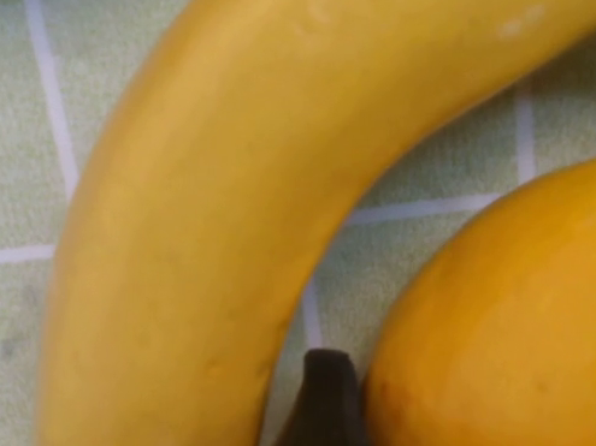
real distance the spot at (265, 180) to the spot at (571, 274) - 4 cm.
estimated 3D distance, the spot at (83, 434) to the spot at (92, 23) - 7 cm.
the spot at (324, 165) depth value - 9 cm.
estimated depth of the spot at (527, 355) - 9 cm.
